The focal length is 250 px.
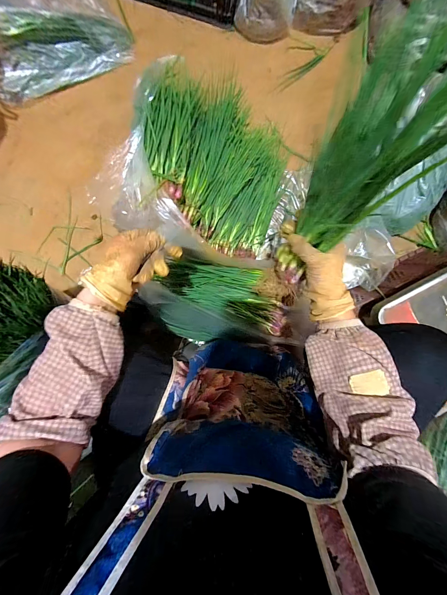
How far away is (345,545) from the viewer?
0.191 m

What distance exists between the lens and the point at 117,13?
2.463 feet

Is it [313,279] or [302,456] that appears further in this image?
[313,279]

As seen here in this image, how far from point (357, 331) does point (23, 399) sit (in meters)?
0.412

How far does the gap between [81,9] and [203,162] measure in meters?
0.634

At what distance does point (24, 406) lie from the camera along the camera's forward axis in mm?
281

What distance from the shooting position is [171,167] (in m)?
0.540

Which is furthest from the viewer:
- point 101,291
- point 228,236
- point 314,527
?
point 228,236

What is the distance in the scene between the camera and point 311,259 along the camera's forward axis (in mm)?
345

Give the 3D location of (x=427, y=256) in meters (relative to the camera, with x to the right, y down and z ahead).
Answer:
(0.652, -0.130, 0.803)

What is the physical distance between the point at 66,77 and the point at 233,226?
2.257 feet

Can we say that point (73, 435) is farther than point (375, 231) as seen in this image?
No

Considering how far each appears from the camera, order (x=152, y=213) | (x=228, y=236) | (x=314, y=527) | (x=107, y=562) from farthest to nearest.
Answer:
(x=228, y=236)
(x=152, y=213)
(x=314, y=527)
(x=107, y=562)

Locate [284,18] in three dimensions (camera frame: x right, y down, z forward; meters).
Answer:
(0.184, -0.840, 0.757)

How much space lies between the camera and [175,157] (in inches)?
21.24

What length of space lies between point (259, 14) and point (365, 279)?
838 millimetres

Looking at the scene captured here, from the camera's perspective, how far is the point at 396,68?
777 millimetres

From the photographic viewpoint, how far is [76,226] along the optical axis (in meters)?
0.771

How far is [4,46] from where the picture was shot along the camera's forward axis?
665 millimetres

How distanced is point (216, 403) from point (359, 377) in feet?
0.731

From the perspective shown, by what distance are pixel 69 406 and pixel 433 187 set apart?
0.990 metres

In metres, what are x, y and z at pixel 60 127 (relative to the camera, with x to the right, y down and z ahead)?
(-0.500, -0.522, 0.773)

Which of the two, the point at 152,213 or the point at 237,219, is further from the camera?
the point at 237,219
